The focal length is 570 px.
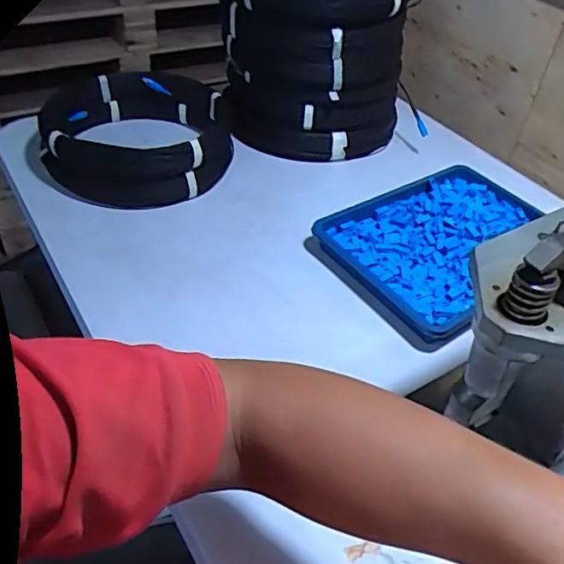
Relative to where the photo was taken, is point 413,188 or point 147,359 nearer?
point 147,359

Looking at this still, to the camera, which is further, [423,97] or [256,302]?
[423,97]

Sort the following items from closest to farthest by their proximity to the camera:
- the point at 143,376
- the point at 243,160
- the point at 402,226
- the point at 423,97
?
the point at 143,376 → the point at 402,226 → the point at 243,160 → the point at 423,97

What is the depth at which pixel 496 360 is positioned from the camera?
0.415 metres

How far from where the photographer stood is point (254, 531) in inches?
18.93

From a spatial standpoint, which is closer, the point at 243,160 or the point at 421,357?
the point at 421,357

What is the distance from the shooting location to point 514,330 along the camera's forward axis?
0.391 metres

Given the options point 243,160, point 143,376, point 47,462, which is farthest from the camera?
point 243,160

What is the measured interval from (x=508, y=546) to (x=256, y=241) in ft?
1.850

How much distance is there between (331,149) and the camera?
91.7cm

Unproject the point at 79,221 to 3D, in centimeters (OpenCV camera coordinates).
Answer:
(-26.9, -8.0, 75.4)

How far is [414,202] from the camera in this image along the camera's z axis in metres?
0.829

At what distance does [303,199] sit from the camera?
867 millimetres

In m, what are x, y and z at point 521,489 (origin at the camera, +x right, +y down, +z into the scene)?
(0.119, 0.103, 0.281)

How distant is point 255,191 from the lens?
2.852 feet

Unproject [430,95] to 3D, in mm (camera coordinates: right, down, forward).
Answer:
(311, -391, 1188)

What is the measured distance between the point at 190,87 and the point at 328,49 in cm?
22.7

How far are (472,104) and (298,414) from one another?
946 millimetres

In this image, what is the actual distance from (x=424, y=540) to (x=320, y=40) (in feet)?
2.282

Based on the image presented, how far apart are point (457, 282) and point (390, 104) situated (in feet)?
1.231

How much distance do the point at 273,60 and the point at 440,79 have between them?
1.565 feet

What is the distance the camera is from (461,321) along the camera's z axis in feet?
2.175

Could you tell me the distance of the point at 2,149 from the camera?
2.859ft
